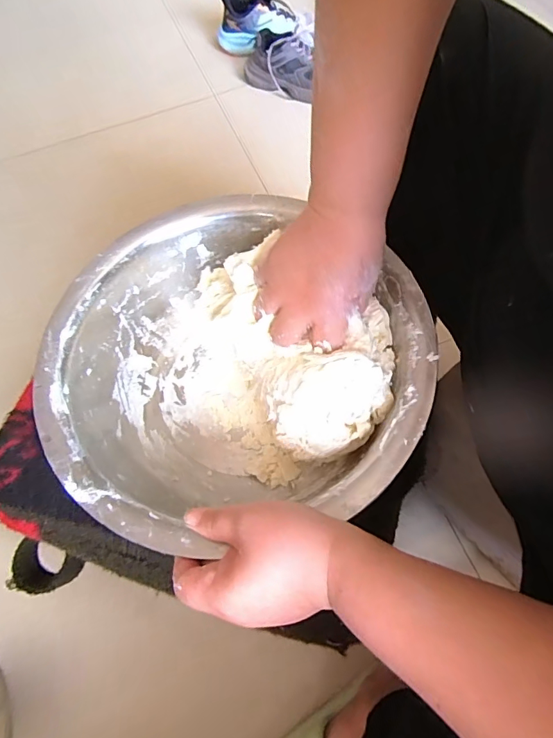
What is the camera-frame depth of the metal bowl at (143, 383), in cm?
37.6
